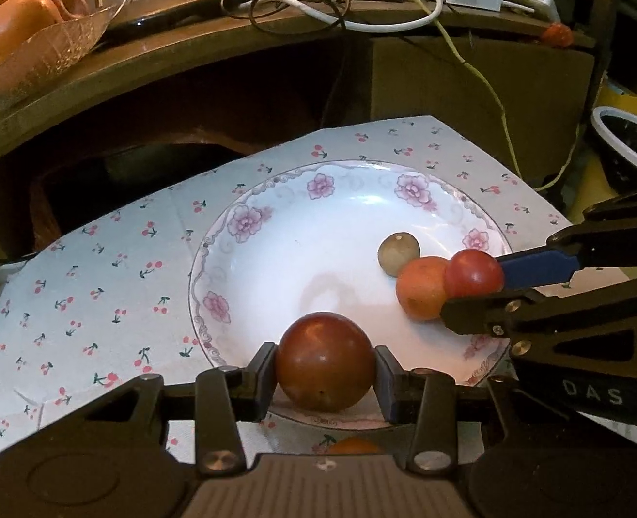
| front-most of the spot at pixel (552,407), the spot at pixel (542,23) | the spot at pixel (552,407) |
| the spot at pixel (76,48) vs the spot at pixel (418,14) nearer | the spot at pixel (76,48) |
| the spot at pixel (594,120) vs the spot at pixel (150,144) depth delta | 11.3cm |
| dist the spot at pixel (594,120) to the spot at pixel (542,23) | 17.2cm |
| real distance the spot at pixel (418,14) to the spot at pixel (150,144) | 28.7cm |
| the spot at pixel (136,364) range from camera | 18.9cm |
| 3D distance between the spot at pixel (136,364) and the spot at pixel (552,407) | 20.6cm |
